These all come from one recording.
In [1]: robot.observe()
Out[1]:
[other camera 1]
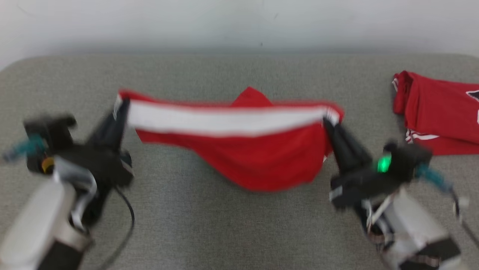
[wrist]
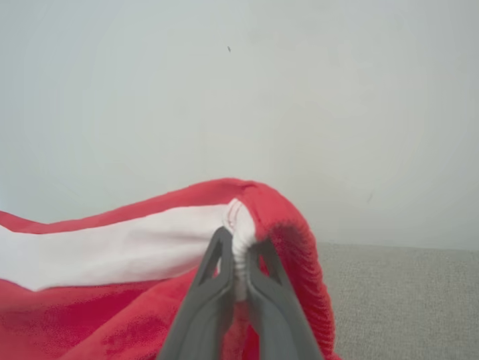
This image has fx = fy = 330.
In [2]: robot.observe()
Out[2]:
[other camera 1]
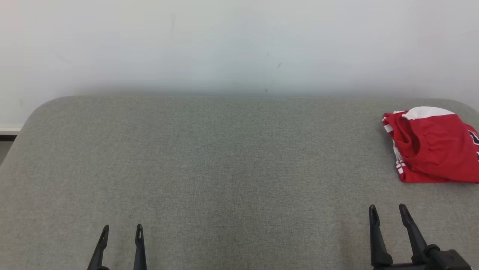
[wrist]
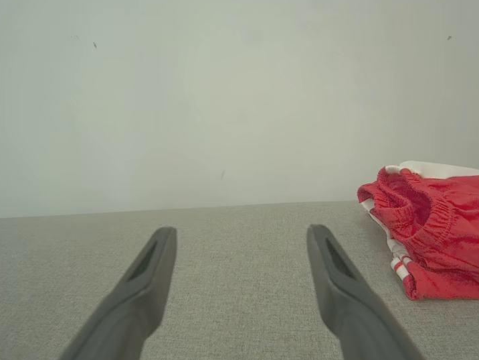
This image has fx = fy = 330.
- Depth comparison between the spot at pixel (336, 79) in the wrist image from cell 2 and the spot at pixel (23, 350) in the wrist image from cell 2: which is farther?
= spot at pixel (336, 79) in the wrist image from cell 2
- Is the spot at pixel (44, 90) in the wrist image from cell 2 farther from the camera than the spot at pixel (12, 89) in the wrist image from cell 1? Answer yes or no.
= no
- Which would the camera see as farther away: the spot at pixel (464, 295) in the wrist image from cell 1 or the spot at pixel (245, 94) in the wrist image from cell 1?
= spot at pixel (245, 94) in the wrist image from cell 1
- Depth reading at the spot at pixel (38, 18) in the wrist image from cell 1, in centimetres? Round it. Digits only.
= 67
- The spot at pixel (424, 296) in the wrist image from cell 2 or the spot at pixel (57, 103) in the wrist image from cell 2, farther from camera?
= spot at pixel (57, 103) in the wrist image from cell 2
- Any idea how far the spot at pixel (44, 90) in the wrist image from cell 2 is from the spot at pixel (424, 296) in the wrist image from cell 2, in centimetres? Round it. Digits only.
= 69
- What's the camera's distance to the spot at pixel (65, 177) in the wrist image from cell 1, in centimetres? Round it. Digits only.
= 80
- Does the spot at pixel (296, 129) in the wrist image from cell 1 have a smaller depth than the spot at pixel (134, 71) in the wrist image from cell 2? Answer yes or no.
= yes
